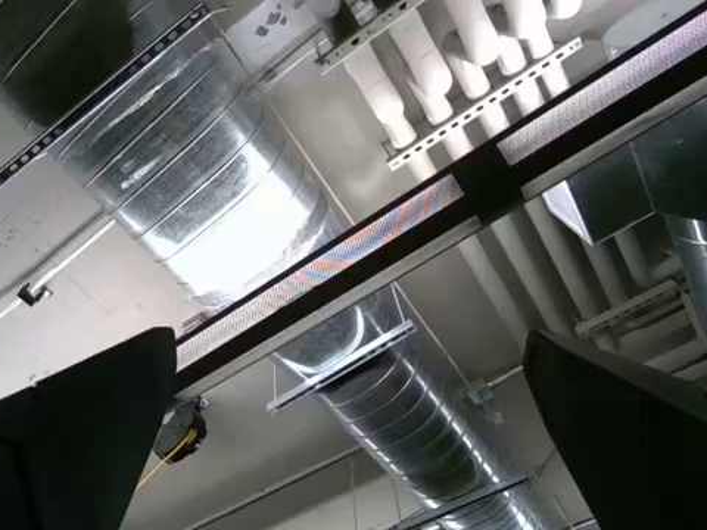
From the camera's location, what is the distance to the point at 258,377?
216.4cm

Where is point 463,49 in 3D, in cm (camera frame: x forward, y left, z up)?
(151.8, -33.6, 66.7)

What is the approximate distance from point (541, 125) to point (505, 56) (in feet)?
1.327

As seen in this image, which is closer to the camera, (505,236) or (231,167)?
(231,167)

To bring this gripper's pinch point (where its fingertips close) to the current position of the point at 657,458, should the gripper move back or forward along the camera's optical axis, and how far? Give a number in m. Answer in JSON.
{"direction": "back", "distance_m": 0.033}

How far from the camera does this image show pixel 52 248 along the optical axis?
6.021ft

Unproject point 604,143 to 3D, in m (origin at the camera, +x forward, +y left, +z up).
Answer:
(1.289, -0.639, 0.311)

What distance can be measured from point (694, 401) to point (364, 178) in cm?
181.8

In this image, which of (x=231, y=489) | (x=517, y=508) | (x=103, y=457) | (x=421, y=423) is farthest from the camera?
(x=231, y=489)

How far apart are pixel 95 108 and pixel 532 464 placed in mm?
2440

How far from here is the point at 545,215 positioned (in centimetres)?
217.3

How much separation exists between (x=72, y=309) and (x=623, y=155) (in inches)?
85.53

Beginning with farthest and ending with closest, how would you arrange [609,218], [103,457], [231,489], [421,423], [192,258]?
[231,489] → [421,423] → [609,218] → [192,258] → [103,457]

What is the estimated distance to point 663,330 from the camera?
8.447ft

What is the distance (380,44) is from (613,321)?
1857mm

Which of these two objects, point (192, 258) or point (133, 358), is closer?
point (133, 358)

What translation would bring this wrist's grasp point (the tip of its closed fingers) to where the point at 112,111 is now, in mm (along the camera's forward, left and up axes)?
(1159, 668, 447)

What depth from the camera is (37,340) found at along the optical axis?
2010 millimetres

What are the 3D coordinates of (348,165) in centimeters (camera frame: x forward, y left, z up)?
(182.2, 2.3, 37.5)

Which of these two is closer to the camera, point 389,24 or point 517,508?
point 389,24

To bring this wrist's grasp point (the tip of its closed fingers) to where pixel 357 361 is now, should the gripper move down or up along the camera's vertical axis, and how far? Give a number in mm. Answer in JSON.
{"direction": "down", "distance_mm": 328}

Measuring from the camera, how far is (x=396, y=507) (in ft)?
7.385

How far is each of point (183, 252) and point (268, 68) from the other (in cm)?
68.3

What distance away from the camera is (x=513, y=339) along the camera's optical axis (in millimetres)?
2565

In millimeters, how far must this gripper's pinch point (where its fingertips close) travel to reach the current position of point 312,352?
1606

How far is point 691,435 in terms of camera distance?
2.78 inches

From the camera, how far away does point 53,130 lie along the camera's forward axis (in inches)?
49.05
